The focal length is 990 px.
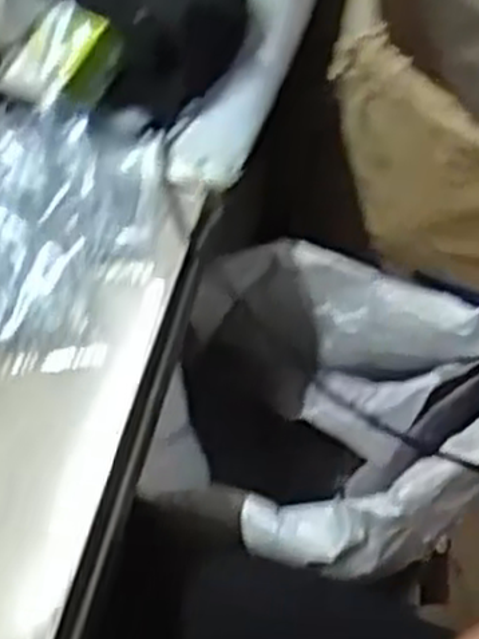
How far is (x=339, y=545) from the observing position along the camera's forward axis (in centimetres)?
66.5

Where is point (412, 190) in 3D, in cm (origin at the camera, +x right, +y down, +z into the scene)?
(17.2, -12.5, 99.9)

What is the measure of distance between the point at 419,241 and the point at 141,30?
0.372 m

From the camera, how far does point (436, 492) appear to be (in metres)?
0.648

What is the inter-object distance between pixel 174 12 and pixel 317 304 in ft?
0.809

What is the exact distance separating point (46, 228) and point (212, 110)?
0.171m

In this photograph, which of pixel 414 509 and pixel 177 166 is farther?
pixel 177 166

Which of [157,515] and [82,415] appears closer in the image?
[82,415]

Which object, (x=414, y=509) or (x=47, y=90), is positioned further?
(x=47, y=90)

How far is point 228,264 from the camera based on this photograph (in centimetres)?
83.2

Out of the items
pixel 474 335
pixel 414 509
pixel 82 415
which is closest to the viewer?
pixel 82 415

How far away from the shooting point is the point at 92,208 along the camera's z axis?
2.260 ft

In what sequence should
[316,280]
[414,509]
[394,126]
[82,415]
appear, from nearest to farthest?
1. [82,415]
2. [414,509]
3. [316,280]
4. [394,126]

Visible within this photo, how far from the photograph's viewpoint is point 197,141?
0.751 metres

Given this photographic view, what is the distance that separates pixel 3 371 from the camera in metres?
0.609

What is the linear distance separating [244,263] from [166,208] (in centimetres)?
13.7

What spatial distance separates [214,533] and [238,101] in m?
0.334

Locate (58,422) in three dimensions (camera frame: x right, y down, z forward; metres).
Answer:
(-0.105, 0.060, 0.579)

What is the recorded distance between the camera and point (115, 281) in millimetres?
655

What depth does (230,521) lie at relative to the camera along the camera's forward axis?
26.95 inches

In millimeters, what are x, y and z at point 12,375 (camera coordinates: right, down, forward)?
(-137, 35, 608)

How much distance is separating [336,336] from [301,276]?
0.185 feet

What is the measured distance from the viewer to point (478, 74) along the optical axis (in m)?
1.156
